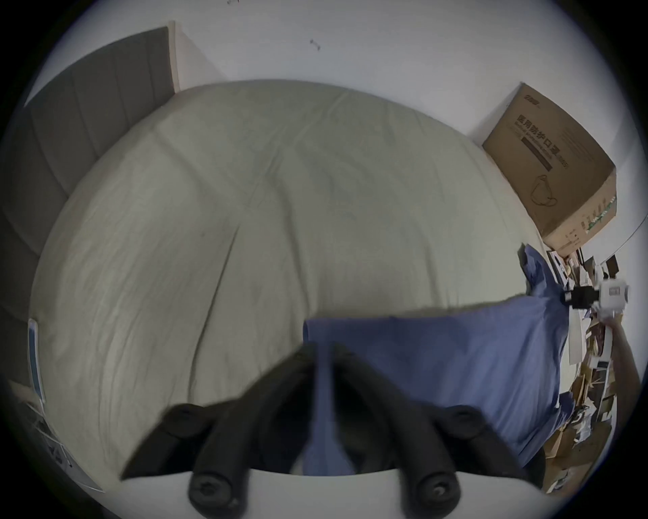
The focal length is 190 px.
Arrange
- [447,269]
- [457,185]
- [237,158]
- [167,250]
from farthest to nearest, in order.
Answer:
[457,185] > [237,158] > [447,269] > [167,250]

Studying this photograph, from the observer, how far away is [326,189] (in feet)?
0.75

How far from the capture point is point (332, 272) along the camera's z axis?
0.18m

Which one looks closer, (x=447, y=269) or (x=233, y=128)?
(x=447, y=269)

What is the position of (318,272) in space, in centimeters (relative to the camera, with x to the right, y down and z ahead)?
(-0.5, 1.1, 17.6)

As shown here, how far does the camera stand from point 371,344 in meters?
0.16

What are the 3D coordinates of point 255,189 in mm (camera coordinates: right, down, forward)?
(-82, -84, 209)

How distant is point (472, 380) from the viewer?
0.15 m

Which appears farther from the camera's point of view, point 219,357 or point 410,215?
point 410,215

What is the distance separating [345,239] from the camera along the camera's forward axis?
0.20m

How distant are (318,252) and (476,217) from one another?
12.47 inches

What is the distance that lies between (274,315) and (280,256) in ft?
0.18

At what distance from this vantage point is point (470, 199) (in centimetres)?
30.6

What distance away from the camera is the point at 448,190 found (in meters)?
0.30

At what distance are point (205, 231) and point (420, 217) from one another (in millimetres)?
266

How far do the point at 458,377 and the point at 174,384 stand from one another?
27.8 centimetres

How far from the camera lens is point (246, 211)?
193 mm

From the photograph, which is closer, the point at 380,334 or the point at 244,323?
the point at 244,323

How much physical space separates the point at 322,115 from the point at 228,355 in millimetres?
455

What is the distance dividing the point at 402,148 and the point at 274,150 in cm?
26.0

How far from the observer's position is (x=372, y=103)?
47.8 centimetres

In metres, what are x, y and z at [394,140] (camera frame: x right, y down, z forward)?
(0.151, -0.260, 0.346)

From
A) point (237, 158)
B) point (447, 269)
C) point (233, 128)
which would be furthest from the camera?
point (233, 128)
